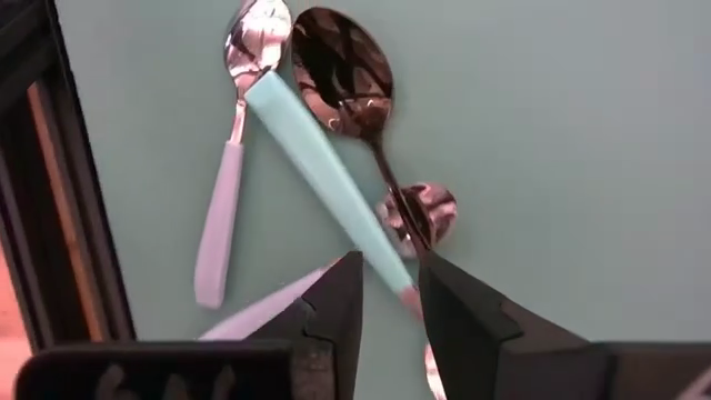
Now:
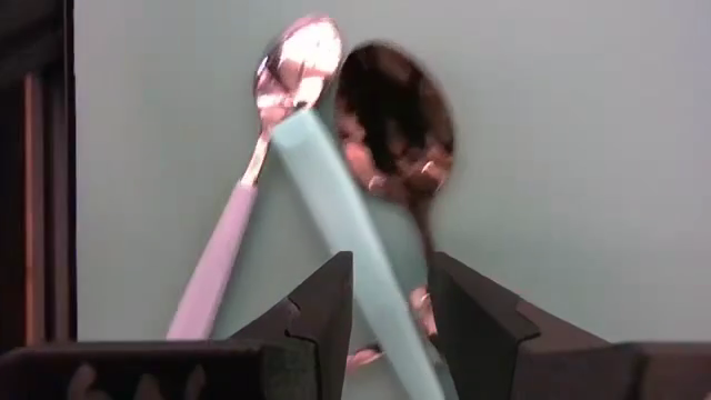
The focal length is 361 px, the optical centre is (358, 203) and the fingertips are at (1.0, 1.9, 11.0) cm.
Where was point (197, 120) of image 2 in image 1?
[182, 95]
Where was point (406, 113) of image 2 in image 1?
[347, 61]
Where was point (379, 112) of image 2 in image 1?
[326, 63]
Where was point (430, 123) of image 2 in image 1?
[368, 67]
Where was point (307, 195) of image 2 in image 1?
[283, 142]
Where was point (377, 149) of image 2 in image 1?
[329, 94]
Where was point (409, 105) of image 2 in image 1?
[348, 53]
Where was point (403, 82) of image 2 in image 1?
[343, 36]
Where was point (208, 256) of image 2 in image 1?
[213, 212]
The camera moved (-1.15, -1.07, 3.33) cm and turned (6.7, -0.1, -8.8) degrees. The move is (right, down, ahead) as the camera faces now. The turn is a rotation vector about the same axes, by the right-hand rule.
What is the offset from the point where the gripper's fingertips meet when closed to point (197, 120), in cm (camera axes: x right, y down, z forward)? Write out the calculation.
In image 1: (182, 95)
Lens distortion: small
With the camera's turn undone = (182, 95) rotated by (-6.7, 0.1, 8.8) degrees = (203, 115)
Disparity in x = 203 - 197 = 6 px, too small to triangulate
Depth ≈ 15.7 cm
Right of the camera = (x - centre x) * depth / focal length = (197 - 358) * 15.7 / 361 = -7.0 cm
Down from the camera = (y - centre y) * depth / focal length = (120 - 203) * 15.7 / 361 = -3.6 cm
Offset = (right, down, depth) - fingertips = (-7.0, -3.6, 15.7) - (1.0, 1.9, 11.0) = (-8.0, -5.5, 4.7) cm
Is that point where the fingertips would close? no
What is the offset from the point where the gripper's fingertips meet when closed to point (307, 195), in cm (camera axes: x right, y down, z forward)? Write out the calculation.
In image 1: (283, 142)
Lens distortion: small
With the camera's turn undone = (283, 142) rotated by (-6.7, 0.1, 8.8) degrees = (292, 174)
Disparity in y = 174 - 195 = -21 px
Pixels from centre = 174 - 203 = -29 px
Depth = (focal length * move down - pixels from centre * move ahead) / disparity = (361 * (-1.07) - (-29) * 3.33) / (-21) = (-386.27 - (-96.57)) / (-21) = -289.7 / (-21) = 13.8 cm
Right of the camera = (x - centre x) * depth / focal length = (307 - 358) * 13.8 / 361 = -1.9 cm
Down from the camera = (y - centre y) * depth / focal length = (195 - 203) * 13.8 / 361 = -0.3 cm
Offset = (right, down, depth) - fingertips = (-1.9, -0.3, 13.8) - (1.0, 1.9, 11.0) = (-2.9, -2.2, 2.8) cm
Is that point where the fingertips would close? no
